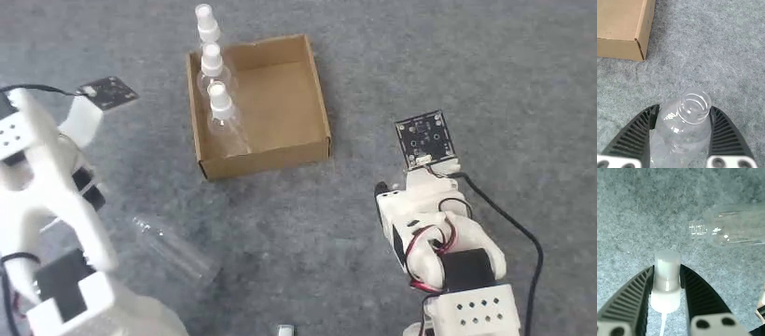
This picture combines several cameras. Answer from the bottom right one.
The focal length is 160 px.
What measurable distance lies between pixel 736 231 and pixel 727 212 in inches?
1.07

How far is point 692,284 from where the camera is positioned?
11.2cm

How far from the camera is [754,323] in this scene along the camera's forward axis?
0.293 meters

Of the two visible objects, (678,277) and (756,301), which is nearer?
(678,277)

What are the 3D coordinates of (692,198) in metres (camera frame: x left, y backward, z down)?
(-0.012, -0.167, -0.056)

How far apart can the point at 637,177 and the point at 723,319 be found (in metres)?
0.139

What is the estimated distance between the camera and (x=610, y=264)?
0.186 m

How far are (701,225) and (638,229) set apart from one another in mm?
71

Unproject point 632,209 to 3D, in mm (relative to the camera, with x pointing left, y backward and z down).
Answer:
(50, -162, -44)

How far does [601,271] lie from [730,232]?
0.161m

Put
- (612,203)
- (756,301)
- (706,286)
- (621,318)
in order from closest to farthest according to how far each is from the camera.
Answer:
(621,318)
(706,286)
(612,203)
(756,301)

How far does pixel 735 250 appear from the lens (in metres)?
0.207

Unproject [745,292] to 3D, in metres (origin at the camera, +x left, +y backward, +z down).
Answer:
(-0.096, -0.246, 0.060)

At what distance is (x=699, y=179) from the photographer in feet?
0.523

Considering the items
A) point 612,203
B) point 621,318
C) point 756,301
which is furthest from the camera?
point 756,301

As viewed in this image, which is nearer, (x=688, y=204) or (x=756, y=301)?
(x=688, y=204)

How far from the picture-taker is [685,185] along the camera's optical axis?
160 millimetres

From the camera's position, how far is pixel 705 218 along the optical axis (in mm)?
180

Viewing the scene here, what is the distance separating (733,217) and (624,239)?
0.412ft

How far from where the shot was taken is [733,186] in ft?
0.553

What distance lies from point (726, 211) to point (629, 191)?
10.5cm

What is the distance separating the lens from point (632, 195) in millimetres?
156

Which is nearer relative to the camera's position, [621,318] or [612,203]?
[621,318]
